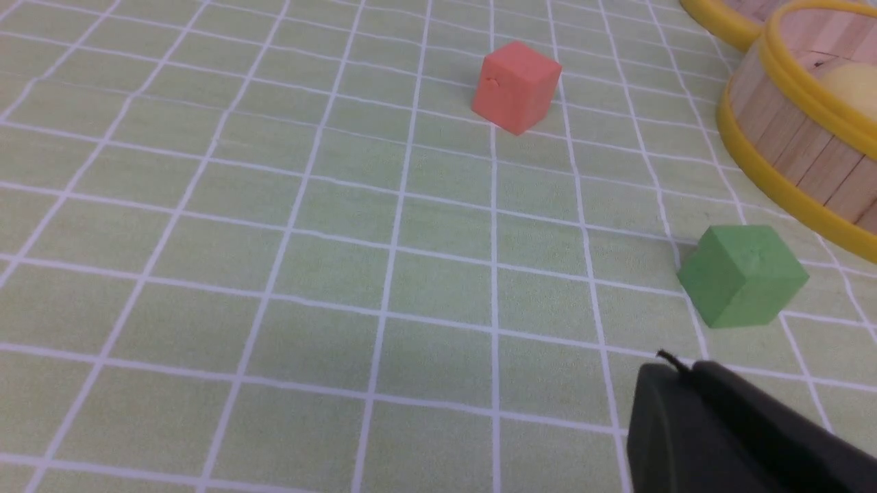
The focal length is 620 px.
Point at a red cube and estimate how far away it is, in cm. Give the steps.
Pixel: (519, 77)
Edge pixels: (494, 123), (535, 50)
Span in pixels = sqrt((535 - 494)^2 + (123 - 50)^2) = 84 px
True span: about 4.8 cm
Distance = focal length * true span / span in pixels = 620 * 4.8 / 84 = 35.4 cm
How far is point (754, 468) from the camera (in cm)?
8.5
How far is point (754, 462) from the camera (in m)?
0.087
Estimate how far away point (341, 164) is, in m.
0.313
